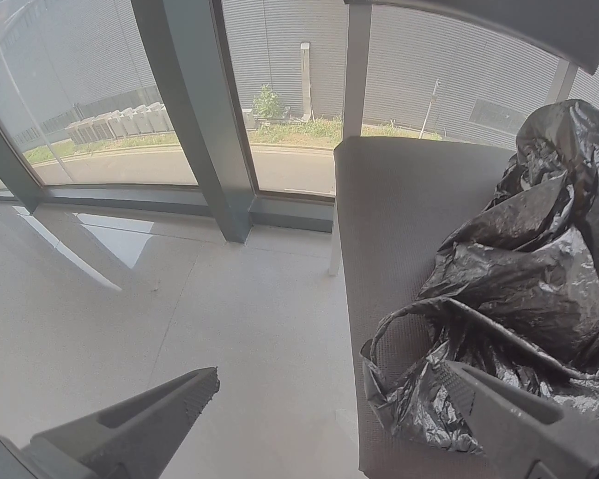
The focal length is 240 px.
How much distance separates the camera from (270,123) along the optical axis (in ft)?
1.935

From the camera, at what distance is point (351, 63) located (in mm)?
271

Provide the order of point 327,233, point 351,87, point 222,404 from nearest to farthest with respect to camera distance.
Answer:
point 351,87, point 222,404, point 327,233

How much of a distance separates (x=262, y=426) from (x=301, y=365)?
172 millimetres

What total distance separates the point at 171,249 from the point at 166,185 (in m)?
0.298

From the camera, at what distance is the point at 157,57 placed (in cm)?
30.6

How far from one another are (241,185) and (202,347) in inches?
17.78

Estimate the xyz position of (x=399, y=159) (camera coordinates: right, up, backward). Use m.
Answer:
(0.124, 0.103, -0.278)

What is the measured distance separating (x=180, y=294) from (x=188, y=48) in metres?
0.621

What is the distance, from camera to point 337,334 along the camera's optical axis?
57.8 cm

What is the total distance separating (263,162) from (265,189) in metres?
0.102

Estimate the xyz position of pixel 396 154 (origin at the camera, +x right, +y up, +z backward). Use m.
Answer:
(0.124, 0.110, -0.283)

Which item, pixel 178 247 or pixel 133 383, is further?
pixel 178 247

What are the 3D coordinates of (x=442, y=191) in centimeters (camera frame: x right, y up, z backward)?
(15.9, 5.5, -23.7)

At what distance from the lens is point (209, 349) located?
0.575 m

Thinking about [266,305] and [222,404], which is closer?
[222,404]

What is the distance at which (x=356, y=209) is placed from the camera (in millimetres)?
229

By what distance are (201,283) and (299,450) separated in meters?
0.520

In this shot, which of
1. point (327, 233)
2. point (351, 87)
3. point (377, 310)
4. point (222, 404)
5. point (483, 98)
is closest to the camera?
point (377, 310)

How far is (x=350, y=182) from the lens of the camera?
0.257 metres

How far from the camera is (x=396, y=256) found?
190 mm

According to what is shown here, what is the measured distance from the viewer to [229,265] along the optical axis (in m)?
0.726

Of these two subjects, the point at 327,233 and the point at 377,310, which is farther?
the point at 327,233
